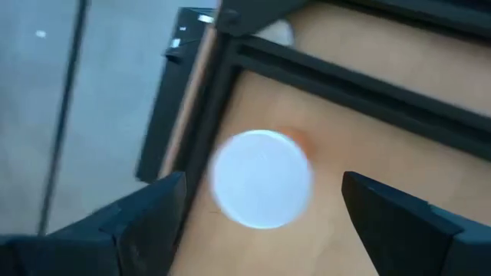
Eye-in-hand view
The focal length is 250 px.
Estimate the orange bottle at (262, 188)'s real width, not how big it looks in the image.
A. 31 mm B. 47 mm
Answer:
B
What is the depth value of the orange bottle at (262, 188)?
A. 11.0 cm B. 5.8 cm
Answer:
A
